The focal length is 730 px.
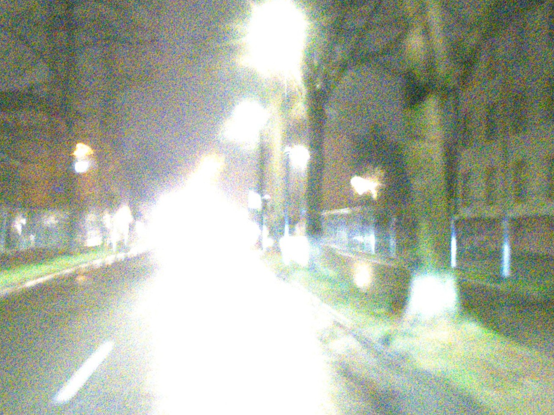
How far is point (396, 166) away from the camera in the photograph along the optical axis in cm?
992

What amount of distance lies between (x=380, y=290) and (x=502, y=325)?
665cm

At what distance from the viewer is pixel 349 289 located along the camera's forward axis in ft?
54.0

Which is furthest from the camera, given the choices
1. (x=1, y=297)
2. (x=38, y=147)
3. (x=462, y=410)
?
(x=38, y=147)

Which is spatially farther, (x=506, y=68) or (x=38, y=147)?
(x=506, y=68)

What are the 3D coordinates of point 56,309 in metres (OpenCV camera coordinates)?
(-3.97, 1.76, 12.90)

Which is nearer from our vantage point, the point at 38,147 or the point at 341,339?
the point at 341,339

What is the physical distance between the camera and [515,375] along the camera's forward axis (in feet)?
22.6

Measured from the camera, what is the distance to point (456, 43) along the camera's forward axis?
976cm

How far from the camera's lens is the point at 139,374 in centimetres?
720

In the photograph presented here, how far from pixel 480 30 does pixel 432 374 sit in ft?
14.4

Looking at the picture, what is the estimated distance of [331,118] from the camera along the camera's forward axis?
843 inches

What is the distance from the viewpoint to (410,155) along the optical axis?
33.2ft

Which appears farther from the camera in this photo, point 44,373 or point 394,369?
point 394,369

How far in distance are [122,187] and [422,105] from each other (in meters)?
35.4

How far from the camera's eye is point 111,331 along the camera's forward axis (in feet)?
33.7

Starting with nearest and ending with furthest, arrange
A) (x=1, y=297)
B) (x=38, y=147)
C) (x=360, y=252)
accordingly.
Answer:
(x=1, y=297) < (x=38, y=147) < (x=360, y=252)

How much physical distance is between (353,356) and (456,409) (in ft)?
8.03

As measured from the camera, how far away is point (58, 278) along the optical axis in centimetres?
2082

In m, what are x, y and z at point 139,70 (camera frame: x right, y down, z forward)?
(-5.54, -5.29, 29.24)

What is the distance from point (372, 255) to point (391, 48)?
69.6ft

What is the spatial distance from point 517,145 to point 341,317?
27336 mm

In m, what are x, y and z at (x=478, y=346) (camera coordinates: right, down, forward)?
(2.25, 1.49, 8.26)
